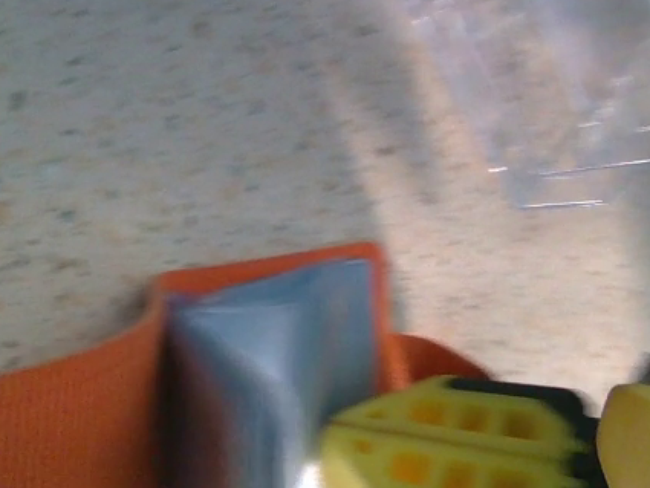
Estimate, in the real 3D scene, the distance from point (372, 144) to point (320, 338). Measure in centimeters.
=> 6.0 centimeters
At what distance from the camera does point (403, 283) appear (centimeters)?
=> 19.4 centimeters
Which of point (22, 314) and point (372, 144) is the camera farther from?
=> Point (372, 144)
